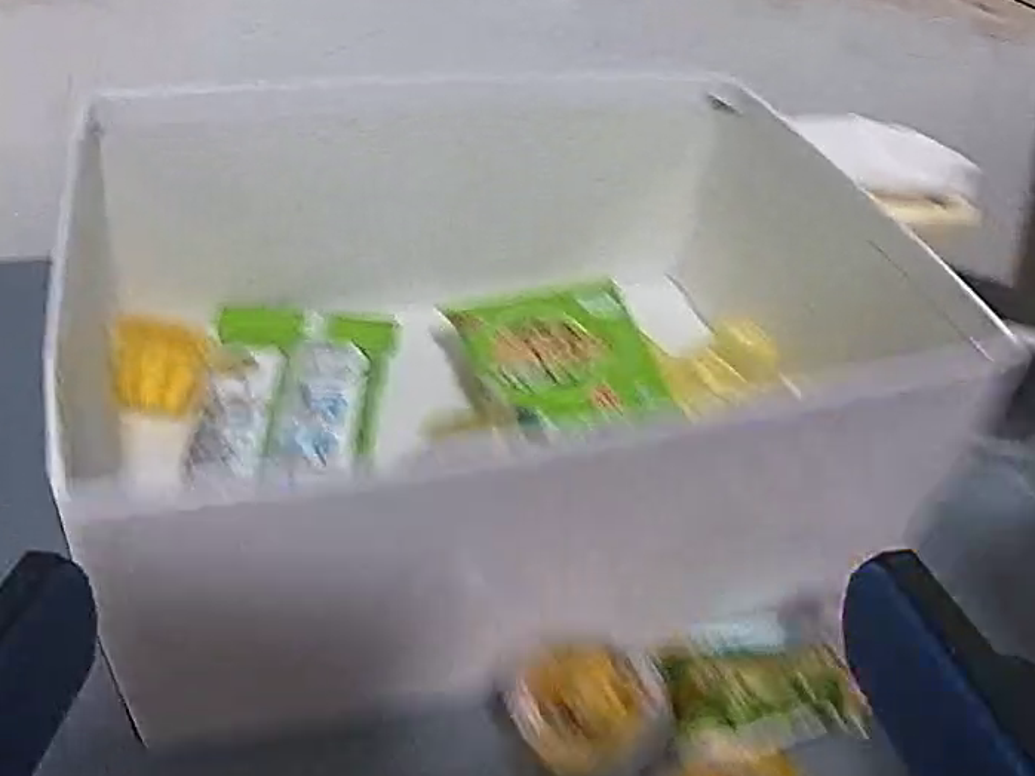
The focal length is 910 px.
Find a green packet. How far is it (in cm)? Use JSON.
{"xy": [562, 362], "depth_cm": 38.3}
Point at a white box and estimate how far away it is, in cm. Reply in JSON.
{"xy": [249, 610], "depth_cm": 20.7}
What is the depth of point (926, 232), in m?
0.42
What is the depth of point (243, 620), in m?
0.21
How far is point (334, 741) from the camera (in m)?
0.25
